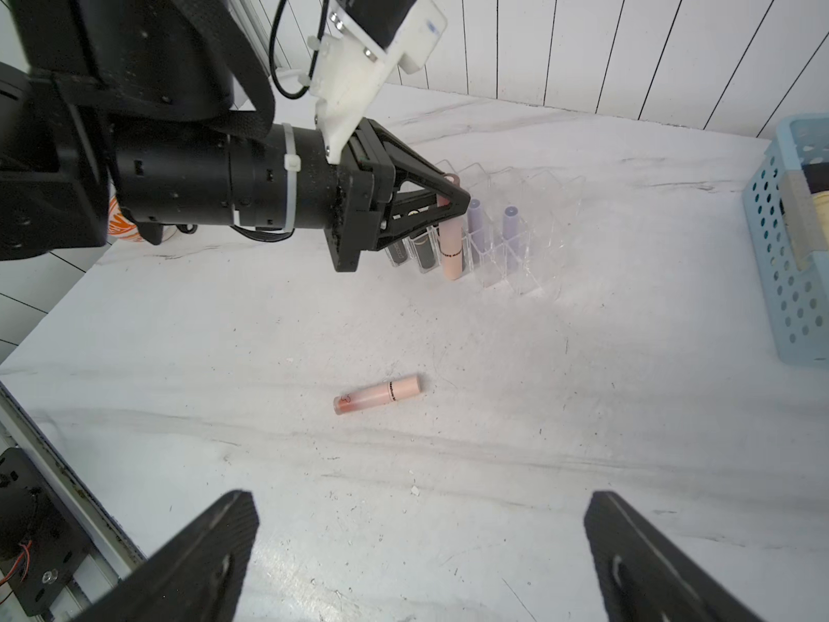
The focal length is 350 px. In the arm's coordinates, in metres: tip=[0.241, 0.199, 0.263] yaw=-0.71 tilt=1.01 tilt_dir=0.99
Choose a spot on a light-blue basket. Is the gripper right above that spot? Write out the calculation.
Light-blue basket: at (819, 333)
Going straight down, the gripper lands at: (475, 525)
Error right in the picture ≈ 0.288 m
Error up in the picture ≈ 0.129 m
Picture right, in the arm's axes = (cos(yaw), sin(yaw)) = (cos(-0.71), sin(-0.71)) = (0.758, -0.652)
Picture up, in the arm's axes = (-sin(yaw), cos(yaw)) = (0.652, 0.758)
Move = error right * picture right + error up * picture up = 0.288 * (0.758, -0.652) + 0.129 * (0.652, 0.758) = (0.302, -0.090) m
Target = tip + move = (0.241, 0.199) + (0.302, -0.090) = (0.543, 0.109) m
Length of the move = sqrt(0.302^2 + (-0.090)^2) = 0.315 m
Lined up (within 0.02 m)? 0.315 >= 0.02, so no
